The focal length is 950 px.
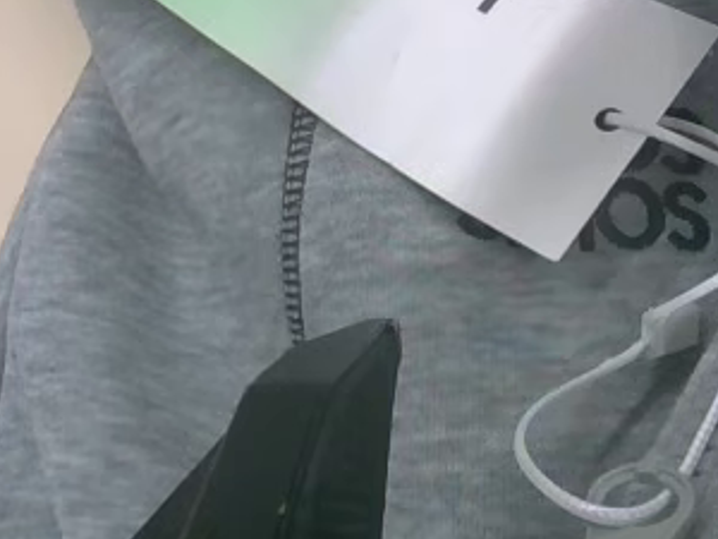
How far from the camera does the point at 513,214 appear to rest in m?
0.134

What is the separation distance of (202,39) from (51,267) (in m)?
0.052

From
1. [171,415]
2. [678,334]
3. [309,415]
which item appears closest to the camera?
[309,415]

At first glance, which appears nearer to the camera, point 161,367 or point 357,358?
point 357,358

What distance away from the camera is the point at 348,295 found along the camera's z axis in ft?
0.472

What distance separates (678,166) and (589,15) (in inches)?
1.13

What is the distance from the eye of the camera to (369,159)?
0.488 feet

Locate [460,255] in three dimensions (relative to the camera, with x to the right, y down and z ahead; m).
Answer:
(0.015, -0.002, 0.137)

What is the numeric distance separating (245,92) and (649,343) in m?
0.084

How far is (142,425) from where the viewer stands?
6.45 inches

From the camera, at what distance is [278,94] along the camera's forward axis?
16.2cm

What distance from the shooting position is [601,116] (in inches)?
5.26

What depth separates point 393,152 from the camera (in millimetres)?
147

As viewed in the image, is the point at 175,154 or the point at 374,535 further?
the point at 175,154

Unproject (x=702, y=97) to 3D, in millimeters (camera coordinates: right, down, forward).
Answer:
(49, -25, 128)

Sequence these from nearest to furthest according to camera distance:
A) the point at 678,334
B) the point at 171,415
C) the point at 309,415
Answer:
1. the point at 309,415
2. the point at 678,334
3. the point at 171,415

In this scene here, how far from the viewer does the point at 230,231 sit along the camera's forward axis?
0.531 ft

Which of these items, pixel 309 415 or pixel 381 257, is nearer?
pixel 309 415

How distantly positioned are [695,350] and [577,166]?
32 mm

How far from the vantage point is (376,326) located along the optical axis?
0.095m

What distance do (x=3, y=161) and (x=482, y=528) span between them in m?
0.148

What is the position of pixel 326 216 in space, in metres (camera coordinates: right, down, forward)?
(-0.004, -0.008, 0.150)

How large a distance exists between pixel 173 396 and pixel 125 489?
0.017m
